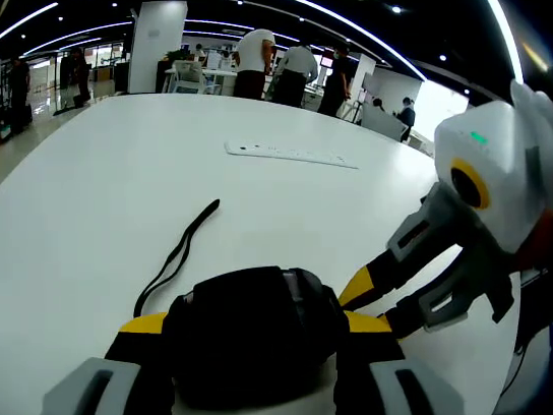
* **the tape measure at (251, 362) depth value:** 6.5 centimeters
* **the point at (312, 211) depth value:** 27.0 centimeters
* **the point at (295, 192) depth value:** 29.5 centimeters
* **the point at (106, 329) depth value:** 9.3 centimeters
